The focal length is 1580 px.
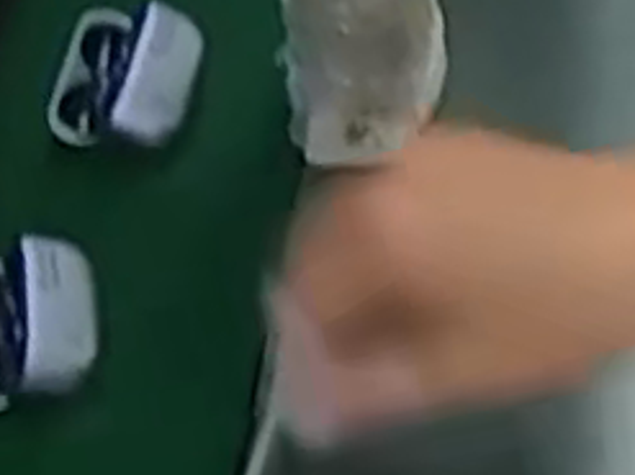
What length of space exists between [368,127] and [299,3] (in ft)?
0.202

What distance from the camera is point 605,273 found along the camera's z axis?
0.384 meters

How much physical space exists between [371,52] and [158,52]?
0.097 meters

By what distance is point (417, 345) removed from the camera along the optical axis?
0.406 metres

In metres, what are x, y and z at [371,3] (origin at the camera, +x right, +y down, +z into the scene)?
(0.019, -0.083, 0.561)

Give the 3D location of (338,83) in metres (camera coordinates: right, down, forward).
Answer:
(0.008, -0.059, 0.607)

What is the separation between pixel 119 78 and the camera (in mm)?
644

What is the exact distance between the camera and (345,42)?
1.882 feet

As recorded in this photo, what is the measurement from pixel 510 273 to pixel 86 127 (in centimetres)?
29.1

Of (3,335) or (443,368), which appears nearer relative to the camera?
(443,368)

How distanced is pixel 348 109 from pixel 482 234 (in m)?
0.232

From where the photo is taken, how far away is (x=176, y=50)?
63.5 cm

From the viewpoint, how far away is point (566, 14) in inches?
24.23

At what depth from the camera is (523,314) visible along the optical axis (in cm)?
39.2

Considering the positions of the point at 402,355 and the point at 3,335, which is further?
the point at 3,335

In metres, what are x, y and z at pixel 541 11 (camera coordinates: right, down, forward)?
(0.088, -0.089, 0.618)

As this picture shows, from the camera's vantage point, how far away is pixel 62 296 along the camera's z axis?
1.875ft

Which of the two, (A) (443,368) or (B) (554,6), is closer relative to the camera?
(A) (443,368)

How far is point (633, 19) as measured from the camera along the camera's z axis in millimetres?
610

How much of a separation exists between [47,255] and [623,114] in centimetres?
22.5

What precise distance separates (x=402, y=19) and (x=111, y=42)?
0.140 metres
